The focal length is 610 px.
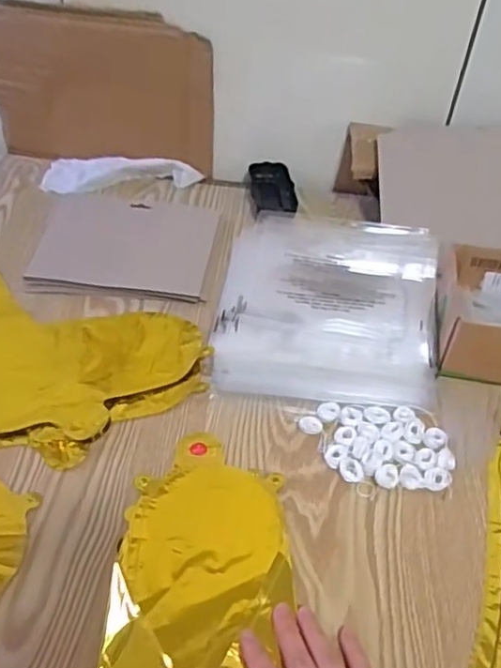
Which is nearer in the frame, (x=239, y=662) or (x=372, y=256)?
(x=239, y=662)

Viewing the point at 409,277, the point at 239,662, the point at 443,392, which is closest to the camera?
the point at 239,662

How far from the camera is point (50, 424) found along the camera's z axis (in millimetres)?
523

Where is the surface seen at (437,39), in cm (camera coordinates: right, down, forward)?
(21.5, -33.1, 76.9)

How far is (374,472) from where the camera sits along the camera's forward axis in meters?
0.504

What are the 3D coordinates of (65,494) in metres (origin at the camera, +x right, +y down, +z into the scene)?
(-0.152, 0.133, 0.478)

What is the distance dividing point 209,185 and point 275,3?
215mm

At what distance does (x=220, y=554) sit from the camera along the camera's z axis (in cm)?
44.3

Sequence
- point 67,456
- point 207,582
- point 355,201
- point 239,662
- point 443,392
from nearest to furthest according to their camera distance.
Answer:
point 239,662, point 207,582, point 67,456, point 443,392, point 355,201

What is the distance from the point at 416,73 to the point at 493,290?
299 millimetres

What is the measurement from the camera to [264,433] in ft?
1.763

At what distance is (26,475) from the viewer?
19.28 inches

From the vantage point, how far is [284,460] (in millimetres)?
517

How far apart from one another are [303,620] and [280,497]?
108 millimetres

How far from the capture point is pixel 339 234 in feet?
2.489

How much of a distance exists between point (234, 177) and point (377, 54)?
0.733ft

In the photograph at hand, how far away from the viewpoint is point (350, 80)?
0.804 m

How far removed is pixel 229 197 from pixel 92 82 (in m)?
0.217

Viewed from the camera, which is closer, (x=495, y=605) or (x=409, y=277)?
(x=495, y=605)

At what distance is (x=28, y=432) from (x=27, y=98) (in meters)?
0.500

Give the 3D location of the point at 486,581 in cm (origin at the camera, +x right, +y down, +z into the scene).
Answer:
(18.0, 19.0, 44.3)

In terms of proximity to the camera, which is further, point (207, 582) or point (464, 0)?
point (464, 0)

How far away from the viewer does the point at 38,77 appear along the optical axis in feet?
2.653
